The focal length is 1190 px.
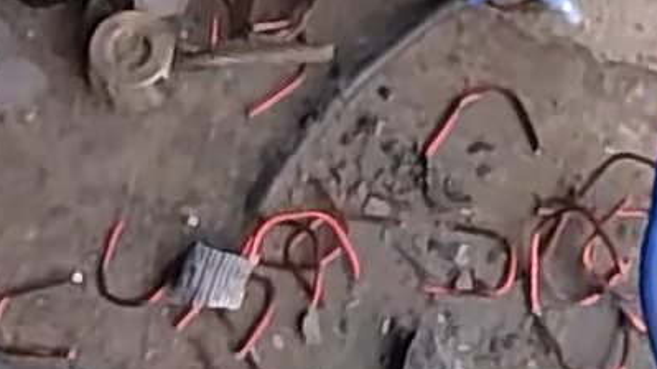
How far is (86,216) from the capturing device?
0.302 meters

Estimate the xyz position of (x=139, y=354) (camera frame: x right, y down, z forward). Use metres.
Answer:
(-0.046, 0.041, 0.288)

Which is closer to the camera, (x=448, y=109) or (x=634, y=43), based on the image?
(x=448, y=109)

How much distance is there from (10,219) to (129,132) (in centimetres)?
3.7

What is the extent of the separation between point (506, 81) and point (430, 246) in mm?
48

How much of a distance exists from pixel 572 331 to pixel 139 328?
0.342 ft

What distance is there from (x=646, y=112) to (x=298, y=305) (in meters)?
0.099

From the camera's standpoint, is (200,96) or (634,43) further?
(634,43)

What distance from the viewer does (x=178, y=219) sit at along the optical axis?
0.983 feet

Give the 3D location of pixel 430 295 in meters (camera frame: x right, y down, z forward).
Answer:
(0.025, 0.027, 0.285)

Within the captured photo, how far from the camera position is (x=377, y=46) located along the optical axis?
30.8 cm

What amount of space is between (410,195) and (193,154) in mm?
57

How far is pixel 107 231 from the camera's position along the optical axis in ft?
0.987

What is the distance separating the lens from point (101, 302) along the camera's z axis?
293 millimetres

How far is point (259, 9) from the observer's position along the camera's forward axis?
317 mm

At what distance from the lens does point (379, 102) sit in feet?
0.995

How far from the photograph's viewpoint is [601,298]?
10.98 inches

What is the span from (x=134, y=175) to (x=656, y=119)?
0.434ft

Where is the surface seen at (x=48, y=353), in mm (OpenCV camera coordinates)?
(-68, 41, 290)

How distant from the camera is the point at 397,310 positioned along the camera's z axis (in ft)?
0.934
